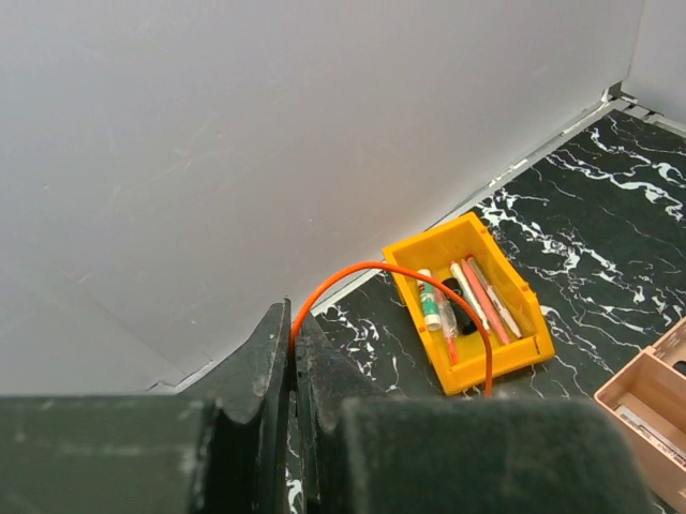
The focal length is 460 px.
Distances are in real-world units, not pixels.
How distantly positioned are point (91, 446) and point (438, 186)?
25.94 inches

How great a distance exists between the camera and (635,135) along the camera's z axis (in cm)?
67.5

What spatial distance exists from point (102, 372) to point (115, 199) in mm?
240

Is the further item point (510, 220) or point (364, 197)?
point (510, 220)

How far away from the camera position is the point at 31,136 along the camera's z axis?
1.177 feet

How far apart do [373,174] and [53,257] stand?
372 mm

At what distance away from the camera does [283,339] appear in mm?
118

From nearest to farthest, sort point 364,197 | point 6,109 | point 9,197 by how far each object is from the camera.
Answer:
point 6,109
point 9,197
point 364,197

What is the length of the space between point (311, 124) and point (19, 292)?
13.53 inches

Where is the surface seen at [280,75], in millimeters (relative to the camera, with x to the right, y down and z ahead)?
(-61, -176, 445)

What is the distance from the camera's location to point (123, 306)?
504 millimetres

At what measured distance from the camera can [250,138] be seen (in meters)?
0.468

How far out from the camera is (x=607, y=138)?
0.686m

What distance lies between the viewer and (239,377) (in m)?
0.087

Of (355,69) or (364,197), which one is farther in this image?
(364,197)

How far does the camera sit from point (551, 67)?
0.645 meters

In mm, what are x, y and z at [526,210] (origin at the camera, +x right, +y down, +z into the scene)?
(245, -63, 649)

